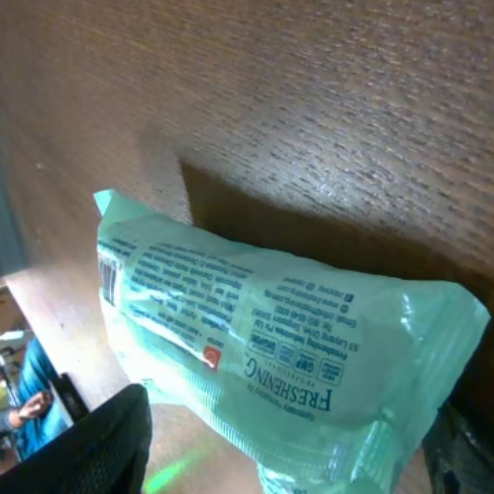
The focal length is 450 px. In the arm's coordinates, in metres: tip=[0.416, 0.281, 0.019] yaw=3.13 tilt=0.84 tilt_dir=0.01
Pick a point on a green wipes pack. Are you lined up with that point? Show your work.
Green wipes pack: pixel (312, 354)
Spot straight below the gripper: (284, 408)
Error right in the picture ≈ 0.004 m
Error up in the picture ≈ 0.016 m
Picture right, in the arm's axes = (cos(yaw), sin(yaw)) = (cos(3.13), sin(3.13)) = (-1.000, 0.012)
Picture up, in the arm's axes = (-sin(yaw), cos(yaw)) = (-0.012, -1.000)
Move = error right · picture right + error up · picture up = 0.004 · (-1.000, 0.012) + 0.016 · (-0.012, -1.000) = (-0.004, -0.016) m
Target = tip + move = (0.416, 0.281) + (-0.004, -0.016) = (0.412, 0.265) m
Distance to move = √((-0.004)² + (-0.016)²) = 0.016 m
Lined up (within 0.02 m)? 0.016 < 0.02, so yes
